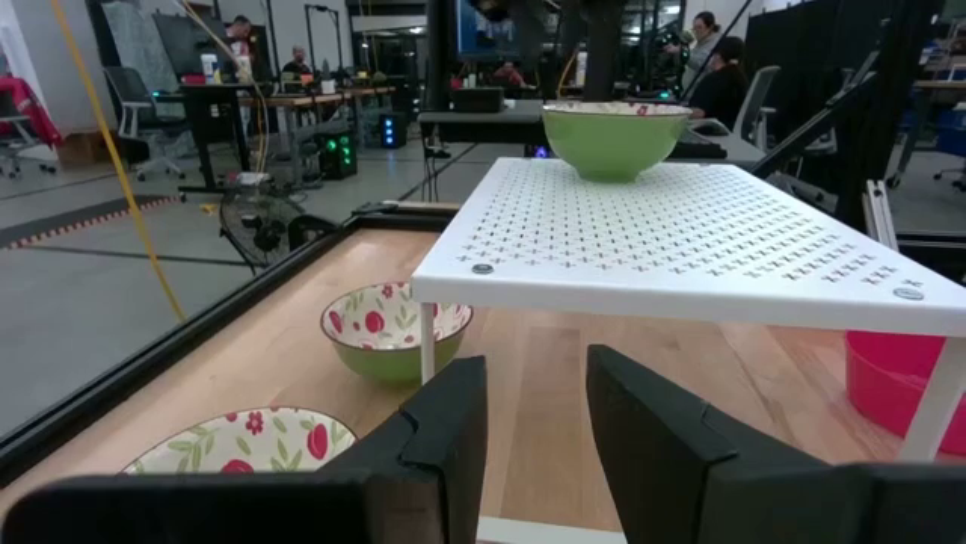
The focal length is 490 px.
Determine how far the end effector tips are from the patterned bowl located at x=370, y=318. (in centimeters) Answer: 34.4cm.
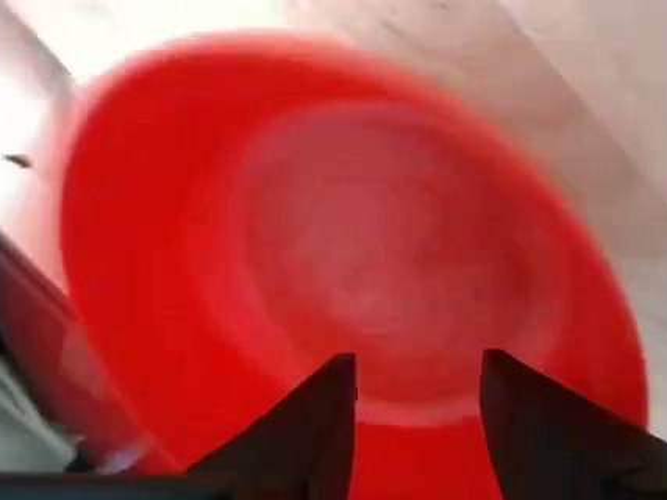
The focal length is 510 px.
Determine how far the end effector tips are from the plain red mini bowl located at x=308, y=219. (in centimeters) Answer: 4.7cm.
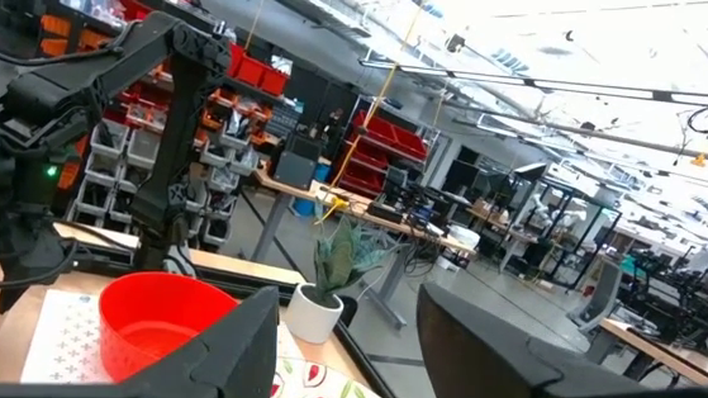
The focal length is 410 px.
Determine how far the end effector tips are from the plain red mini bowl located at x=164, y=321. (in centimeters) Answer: 29.0cm.
